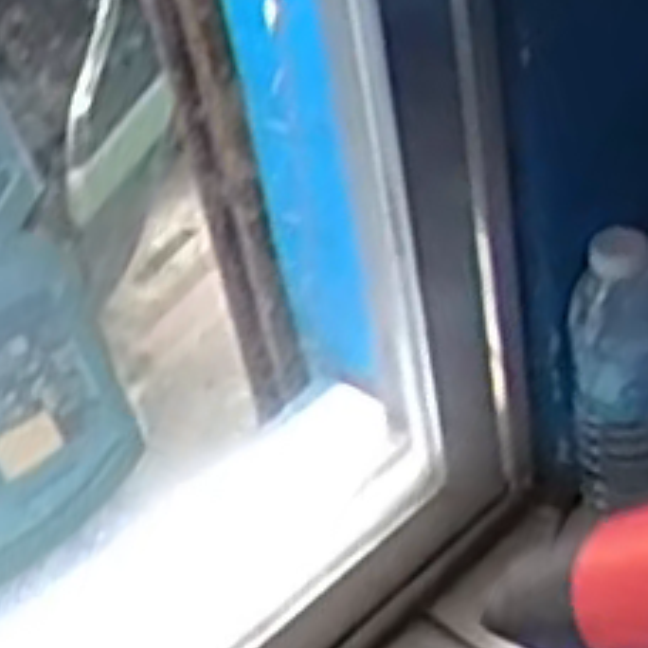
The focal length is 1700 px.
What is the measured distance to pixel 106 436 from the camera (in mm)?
754

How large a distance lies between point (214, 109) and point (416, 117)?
0.290m

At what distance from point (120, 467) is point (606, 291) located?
27.4 cm

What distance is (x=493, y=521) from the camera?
0.988 meters

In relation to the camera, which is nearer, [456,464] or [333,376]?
[456,464]

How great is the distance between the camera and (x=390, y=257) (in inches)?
34.54

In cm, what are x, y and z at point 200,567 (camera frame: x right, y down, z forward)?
(-8.2, 16.2, 114.6)

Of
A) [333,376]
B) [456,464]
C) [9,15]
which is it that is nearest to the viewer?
[9,15]

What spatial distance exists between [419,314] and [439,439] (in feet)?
0.255

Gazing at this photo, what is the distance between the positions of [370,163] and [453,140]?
0.042 metres

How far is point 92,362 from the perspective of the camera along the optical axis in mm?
736

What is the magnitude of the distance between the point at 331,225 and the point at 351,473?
0.179 metres

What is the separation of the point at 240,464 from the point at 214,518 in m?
0.040

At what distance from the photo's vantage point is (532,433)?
994 millimetres

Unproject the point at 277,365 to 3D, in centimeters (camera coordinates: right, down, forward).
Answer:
(-3.2, 2.9, 121.0)

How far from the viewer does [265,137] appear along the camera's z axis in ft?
3.388

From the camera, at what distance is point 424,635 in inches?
37.72

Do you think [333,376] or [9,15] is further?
[333,376]

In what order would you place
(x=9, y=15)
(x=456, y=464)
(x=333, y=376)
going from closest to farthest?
1. (x=9, y=15)
2. (x=456, y=464)
3. (x=333, y=376)

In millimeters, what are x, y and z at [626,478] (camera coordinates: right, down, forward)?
(174, 89, 966)

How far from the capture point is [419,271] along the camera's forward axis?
2.890 feet

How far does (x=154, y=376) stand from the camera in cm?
256.0

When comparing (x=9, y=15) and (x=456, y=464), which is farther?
(x=456, y=464)
